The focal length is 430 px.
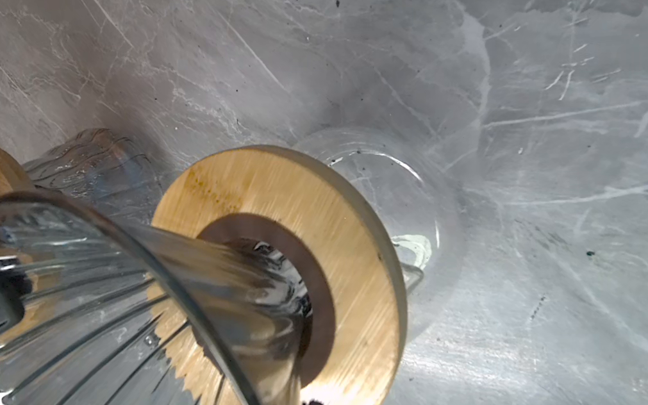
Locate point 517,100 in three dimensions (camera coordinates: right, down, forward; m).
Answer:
(0.093, -0.047, 0.214)

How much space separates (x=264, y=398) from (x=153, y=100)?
270 mm

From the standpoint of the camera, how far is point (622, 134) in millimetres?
201

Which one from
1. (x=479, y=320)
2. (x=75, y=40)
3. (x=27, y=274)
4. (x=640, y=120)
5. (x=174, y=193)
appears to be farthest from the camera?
(x=75, y=40)

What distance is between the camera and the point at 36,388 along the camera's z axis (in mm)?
127

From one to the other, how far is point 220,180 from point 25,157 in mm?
329

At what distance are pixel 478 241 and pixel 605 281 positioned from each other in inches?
2.29

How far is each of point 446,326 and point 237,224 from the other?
158mm

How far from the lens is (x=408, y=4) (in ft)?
0.73

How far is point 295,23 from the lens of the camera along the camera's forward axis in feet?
0.82

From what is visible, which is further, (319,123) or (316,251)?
(319,123)

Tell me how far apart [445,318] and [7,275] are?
0.692 feet

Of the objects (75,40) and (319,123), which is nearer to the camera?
(319,123)

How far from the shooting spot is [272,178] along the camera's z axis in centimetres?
13.6

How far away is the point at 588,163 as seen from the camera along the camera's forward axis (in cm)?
20.9

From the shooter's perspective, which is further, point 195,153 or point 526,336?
point 195,153

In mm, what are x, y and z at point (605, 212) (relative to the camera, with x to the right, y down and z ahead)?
(131, 4, 211)

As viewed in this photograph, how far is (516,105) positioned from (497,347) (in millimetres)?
121

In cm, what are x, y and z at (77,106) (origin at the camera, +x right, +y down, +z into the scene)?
(-19.9, -7.3, 33.3)

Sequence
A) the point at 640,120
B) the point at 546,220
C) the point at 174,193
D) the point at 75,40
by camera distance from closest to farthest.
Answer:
the point at 174,193 → the point at 640,120 → the point at 546,220 → the point at 75,40

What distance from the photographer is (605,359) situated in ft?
0.74

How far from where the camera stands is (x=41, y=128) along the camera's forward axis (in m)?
0.35

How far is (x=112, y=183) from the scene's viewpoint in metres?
0.28
